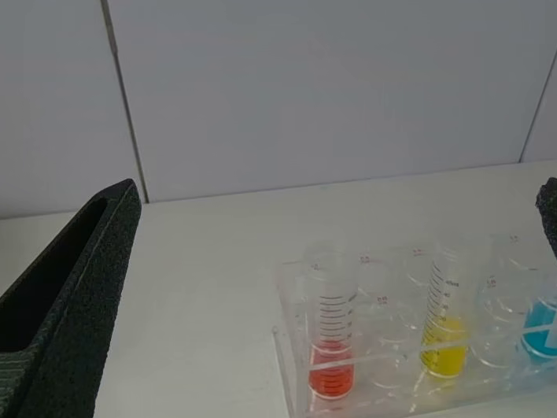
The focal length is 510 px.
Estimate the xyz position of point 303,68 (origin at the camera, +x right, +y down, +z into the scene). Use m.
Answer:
(0.022, -0.123, 0.445)

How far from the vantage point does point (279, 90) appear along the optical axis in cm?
45.5

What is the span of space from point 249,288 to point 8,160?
9.46 inches

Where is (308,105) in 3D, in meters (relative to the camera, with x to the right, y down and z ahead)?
(0.029, -0.095, 0.470)

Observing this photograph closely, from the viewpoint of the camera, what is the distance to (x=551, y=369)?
14.25 inches

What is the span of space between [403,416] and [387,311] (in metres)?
0.083

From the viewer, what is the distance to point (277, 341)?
0.382 meters

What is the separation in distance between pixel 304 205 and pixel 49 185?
0.788 feet

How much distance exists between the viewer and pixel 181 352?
38.1 centimetres

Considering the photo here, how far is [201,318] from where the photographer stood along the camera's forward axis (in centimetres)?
40.4

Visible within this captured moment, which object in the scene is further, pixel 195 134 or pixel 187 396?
pixel 195 134

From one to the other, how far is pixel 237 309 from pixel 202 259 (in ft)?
0.218

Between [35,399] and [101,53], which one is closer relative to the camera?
[35,399]

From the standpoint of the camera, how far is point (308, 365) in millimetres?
306

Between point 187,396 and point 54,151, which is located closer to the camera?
point 187,396

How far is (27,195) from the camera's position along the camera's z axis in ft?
1.575

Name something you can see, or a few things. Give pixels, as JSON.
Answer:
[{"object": "yellow tube", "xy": [444, 327]}]

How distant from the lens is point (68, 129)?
1.458 feet
